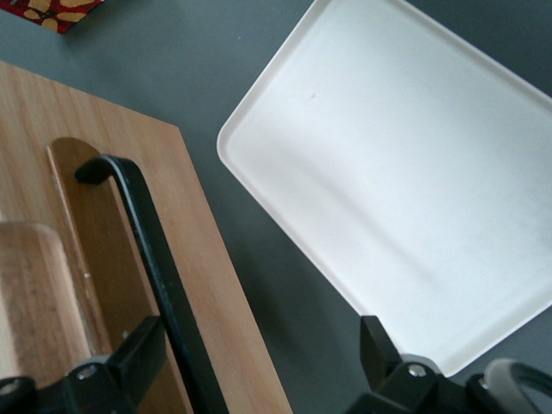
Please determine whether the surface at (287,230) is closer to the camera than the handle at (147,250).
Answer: No.
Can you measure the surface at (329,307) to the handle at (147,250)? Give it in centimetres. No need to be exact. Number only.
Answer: 27
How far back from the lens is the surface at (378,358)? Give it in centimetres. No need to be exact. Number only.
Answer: 11
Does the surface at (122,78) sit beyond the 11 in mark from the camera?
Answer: Yes.
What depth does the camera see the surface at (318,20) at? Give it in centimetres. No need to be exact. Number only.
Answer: 39
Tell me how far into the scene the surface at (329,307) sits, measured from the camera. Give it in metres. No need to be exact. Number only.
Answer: 0.38
